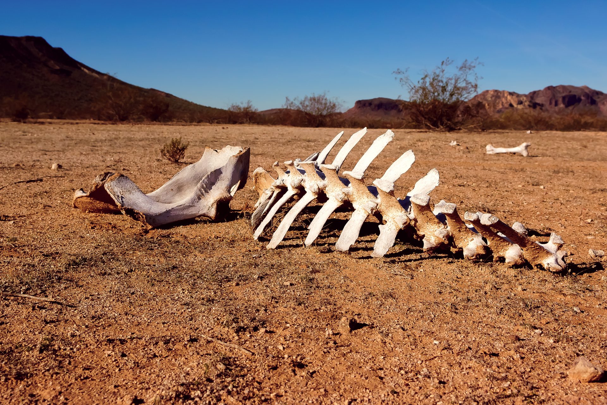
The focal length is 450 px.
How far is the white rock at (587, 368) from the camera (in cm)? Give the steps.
Edges: (567, 371), (604, 371)
Real size ≈ 15.8 cm
Size in pixels = 604 − 567 = 37 px
Distance from the camera = focal length × real size ÷ size in pixels = 450 × 15.8 ÷ 37 = 192.2 cm
